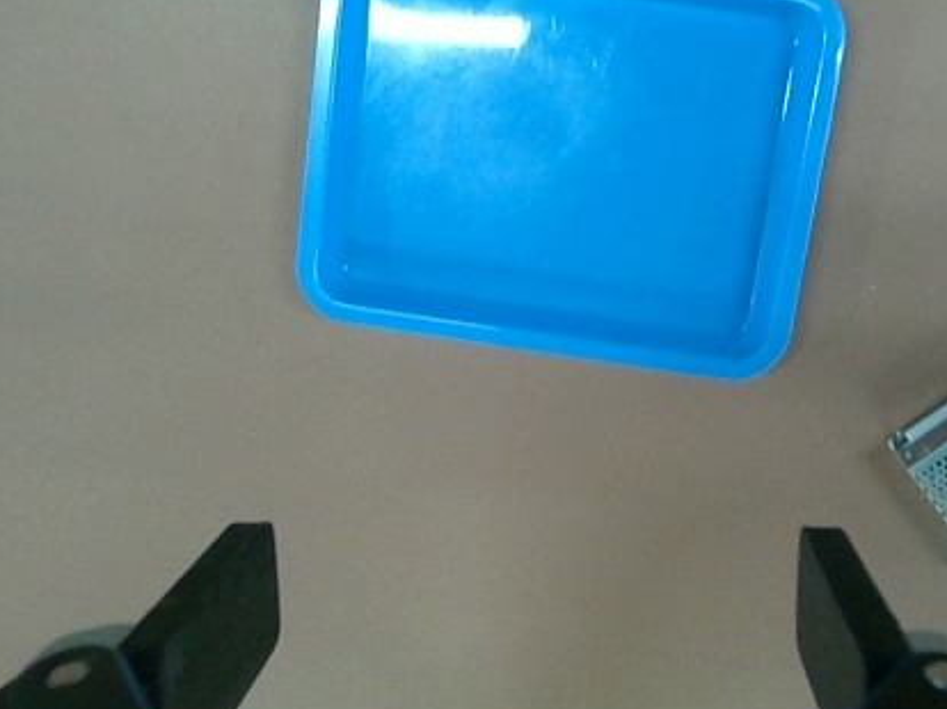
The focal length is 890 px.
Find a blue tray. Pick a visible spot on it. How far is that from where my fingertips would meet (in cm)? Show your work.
Where the fingertips would meet: pixel (537, 576), depth ≈ 16.4 cm
Blue tray: pixel (568, 145), depth ≈ 60.3 cm
Forward = object depth - fingertip depth = 60.3 - 16.4 = 43.9 cm
Right of the fingertips ≈ -0.6 cm
Down from the fingertips ≈ -12.7 cm
Straight-line distance = √(forward² + right² + down²) = √(43.9² + (-0.6)² + (-12.7)²) = 45.7 cm
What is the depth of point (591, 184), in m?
0.607
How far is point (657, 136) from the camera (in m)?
0.601
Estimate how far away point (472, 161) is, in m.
0.606
